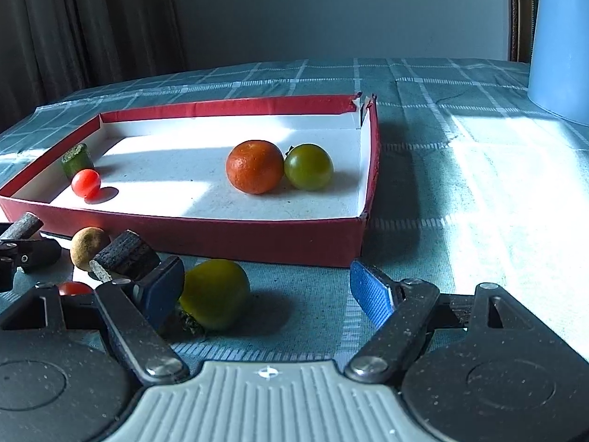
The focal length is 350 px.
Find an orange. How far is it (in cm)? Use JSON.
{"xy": [253, 162], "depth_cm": 25.2}
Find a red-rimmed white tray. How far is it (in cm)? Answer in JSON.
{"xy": [158, 160], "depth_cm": 33.8}
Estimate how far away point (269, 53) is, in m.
1.243
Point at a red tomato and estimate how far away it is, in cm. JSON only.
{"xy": [85, 185], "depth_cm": 28.1}
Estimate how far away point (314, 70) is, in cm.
56.2
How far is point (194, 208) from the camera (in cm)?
26.1
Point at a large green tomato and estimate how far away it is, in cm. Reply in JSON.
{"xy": [308, 166], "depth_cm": 24.7}
